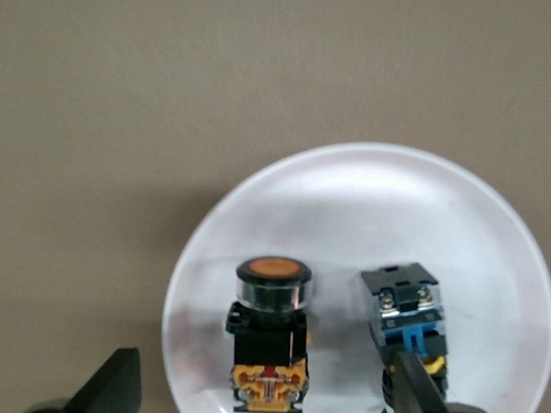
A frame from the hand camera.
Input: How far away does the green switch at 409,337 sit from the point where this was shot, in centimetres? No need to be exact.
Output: 18
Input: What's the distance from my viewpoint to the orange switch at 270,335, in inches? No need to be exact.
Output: 7
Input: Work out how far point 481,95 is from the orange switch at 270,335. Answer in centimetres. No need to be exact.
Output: 15
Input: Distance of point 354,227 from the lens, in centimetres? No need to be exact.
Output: 21
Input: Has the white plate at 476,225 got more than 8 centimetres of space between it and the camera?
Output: Yes.
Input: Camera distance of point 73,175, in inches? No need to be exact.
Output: 8
